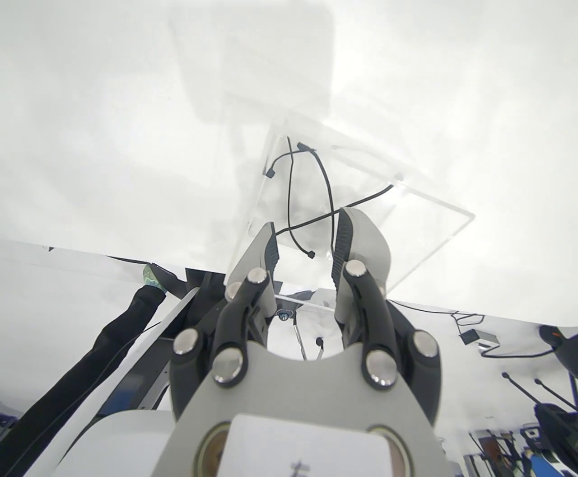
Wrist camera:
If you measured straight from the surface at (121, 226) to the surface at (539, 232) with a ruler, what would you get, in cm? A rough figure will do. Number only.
30

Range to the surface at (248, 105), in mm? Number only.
101

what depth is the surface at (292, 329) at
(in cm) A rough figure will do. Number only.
156

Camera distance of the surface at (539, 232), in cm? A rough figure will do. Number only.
15

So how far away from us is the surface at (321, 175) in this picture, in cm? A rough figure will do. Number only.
12

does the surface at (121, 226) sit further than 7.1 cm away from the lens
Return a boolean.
true

